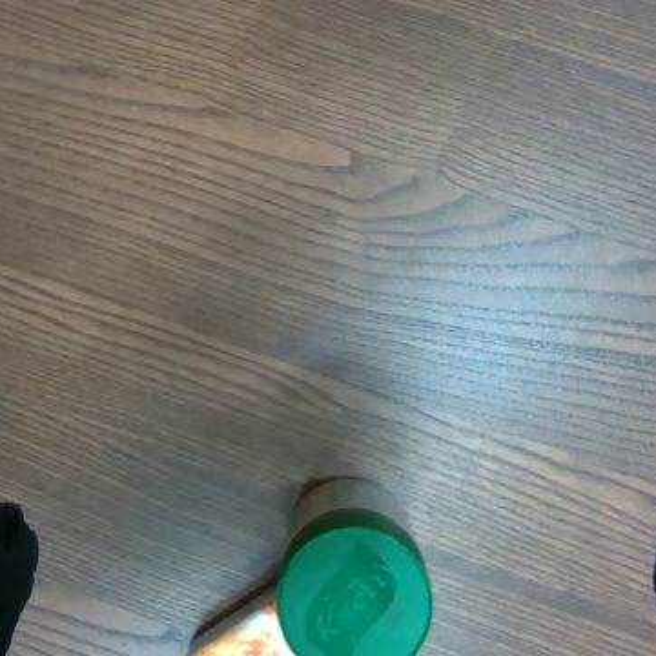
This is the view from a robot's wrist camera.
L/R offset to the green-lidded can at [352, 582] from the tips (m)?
The left/right gap between the gripper fingers and the green-lidded can at [352, 582] measures 0.014 m right.

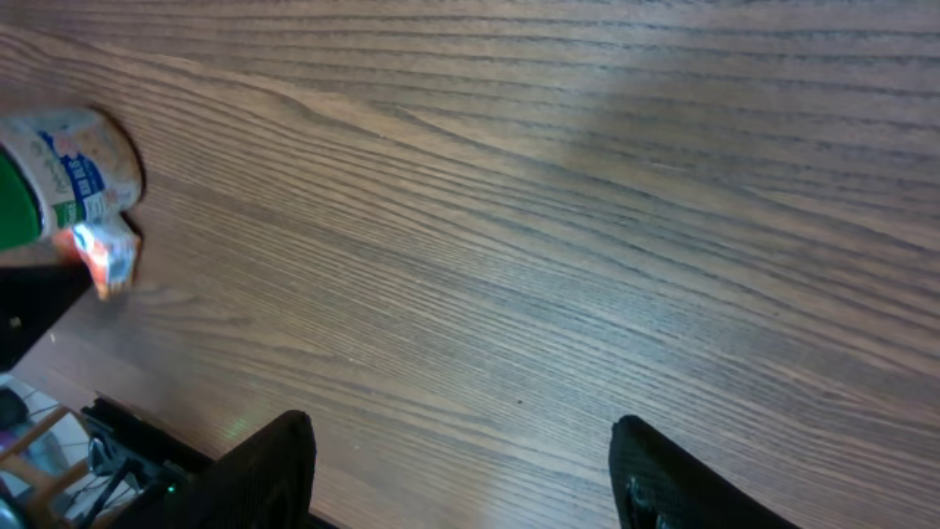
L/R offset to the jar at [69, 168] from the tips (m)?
The left/right gap between the gripper fingers and the jar at [69, 168] measures 0.224 m left.

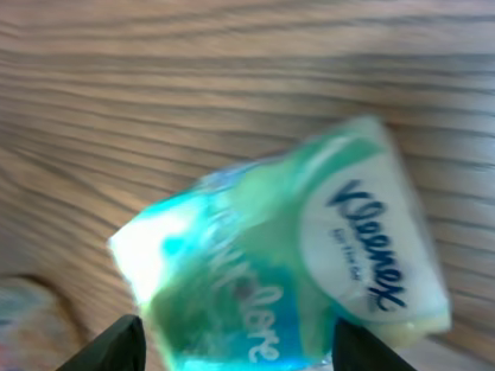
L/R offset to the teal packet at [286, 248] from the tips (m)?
The left/right gap between the gripper fingers and the teal packet at [286, 248] measures 0.010 m right.

